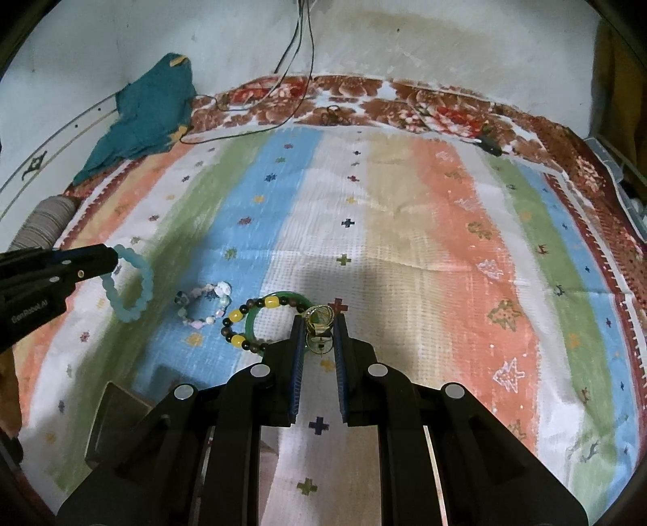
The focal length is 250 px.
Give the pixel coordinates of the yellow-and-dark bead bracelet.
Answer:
(246, 323)

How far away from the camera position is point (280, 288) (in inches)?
10.22

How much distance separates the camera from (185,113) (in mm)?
642

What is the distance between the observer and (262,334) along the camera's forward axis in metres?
0.226

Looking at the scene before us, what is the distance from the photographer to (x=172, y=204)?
1.229ft

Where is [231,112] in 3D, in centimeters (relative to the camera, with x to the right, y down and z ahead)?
(-29.1, -48.0, 64.1)

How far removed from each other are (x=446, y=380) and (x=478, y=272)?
0.138 meters

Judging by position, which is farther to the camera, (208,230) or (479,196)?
(479,196)

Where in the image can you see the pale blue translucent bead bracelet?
[129,283]

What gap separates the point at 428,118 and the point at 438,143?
0.462 ft

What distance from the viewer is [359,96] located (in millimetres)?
628

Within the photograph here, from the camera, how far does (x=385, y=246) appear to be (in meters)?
0.285

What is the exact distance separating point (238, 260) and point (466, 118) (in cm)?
70.8

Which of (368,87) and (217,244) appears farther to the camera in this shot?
(368,87)

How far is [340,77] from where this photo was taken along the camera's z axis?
653 mm

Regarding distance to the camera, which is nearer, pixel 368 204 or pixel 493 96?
pixel 368 204

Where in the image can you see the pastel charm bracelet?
(201,304)

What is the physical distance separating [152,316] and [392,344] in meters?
0.267

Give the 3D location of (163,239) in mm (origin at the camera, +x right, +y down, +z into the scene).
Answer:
(-242, -37, 319)

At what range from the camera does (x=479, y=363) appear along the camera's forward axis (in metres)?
0.193
